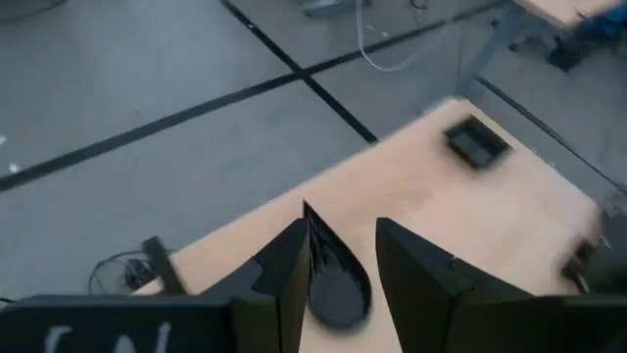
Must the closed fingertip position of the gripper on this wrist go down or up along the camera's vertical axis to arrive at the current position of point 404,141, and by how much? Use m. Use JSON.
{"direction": "up", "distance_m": 0.059}

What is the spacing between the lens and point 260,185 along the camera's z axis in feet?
4.62

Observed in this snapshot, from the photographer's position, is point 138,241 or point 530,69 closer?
point 138,241

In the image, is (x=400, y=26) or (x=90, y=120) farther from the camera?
(x=400, y=26)

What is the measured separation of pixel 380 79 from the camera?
2024 mm

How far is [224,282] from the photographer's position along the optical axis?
0.07 m

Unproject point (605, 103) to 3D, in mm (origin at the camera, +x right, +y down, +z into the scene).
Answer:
(2215, -581, 2397)

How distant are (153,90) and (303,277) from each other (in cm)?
178.0

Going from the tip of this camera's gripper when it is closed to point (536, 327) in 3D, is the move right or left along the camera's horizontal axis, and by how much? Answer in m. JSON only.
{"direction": "right", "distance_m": 0.017}

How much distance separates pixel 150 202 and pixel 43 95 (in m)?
0.78

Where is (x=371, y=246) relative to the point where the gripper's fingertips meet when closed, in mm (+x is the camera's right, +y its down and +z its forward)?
(35, 35, 148)

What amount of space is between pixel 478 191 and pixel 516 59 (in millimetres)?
2778

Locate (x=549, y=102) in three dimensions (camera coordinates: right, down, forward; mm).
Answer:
(1666, -551, 2241)

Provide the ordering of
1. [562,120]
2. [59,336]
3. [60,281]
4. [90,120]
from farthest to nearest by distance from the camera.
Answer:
[562,120] > [90,120] > [60,281] > [59,336]

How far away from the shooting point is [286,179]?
4.766ft

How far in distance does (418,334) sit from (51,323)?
69 millimetres

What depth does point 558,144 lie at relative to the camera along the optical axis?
199.8 cm

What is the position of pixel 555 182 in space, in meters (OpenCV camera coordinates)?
(0.266, 0.004, 0.348)

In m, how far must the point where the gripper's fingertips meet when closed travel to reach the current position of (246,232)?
0.15

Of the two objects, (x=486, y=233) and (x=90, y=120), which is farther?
(x=90, y=120)

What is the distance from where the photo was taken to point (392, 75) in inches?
81.86

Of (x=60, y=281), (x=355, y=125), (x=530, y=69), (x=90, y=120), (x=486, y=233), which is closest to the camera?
(x=486, y=233)

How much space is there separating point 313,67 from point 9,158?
1528mm

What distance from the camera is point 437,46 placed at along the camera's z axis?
94.97 inches

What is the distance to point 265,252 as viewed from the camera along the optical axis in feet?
0.26

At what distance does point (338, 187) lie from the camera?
0.28 m

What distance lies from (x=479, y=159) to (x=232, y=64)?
1759 millimetres
